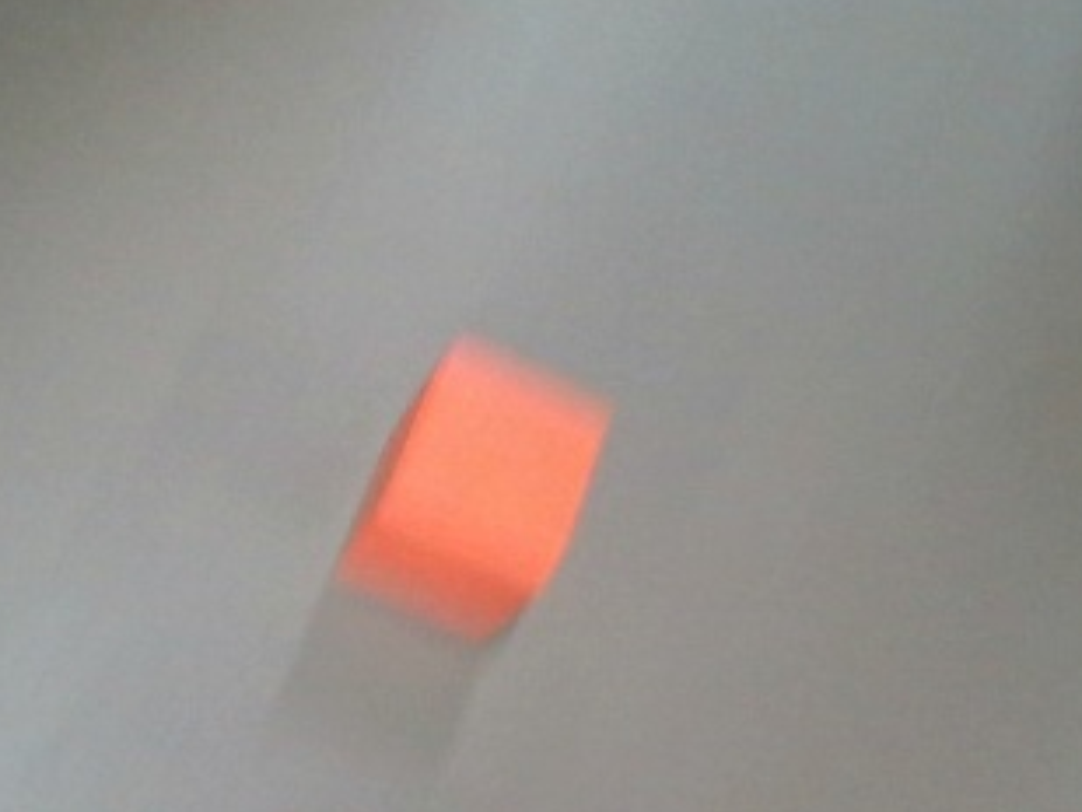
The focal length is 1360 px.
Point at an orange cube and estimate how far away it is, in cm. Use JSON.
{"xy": [488, 467], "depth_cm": 36.9}
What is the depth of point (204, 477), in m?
0.393
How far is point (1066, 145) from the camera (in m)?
0.553
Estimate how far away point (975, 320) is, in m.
0.505
